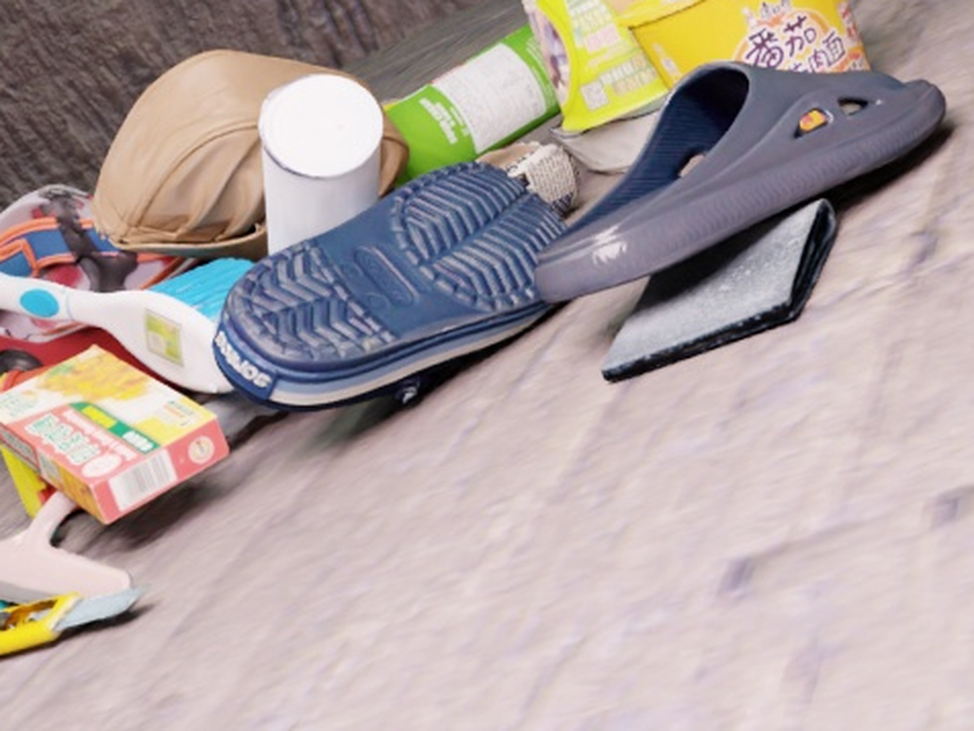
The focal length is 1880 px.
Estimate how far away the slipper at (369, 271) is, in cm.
100.9
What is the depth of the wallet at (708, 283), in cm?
87.5
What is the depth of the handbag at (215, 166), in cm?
117.6
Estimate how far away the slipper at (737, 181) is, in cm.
93.3
